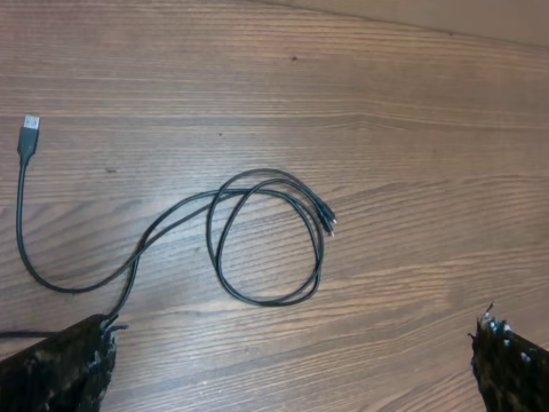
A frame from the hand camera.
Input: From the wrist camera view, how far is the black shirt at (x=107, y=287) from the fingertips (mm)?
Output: Not in frame.
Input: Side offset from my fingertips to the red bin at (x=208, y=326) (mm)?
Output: No red bin in this image.
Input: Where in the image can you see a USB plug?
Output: (x=30, y=128)
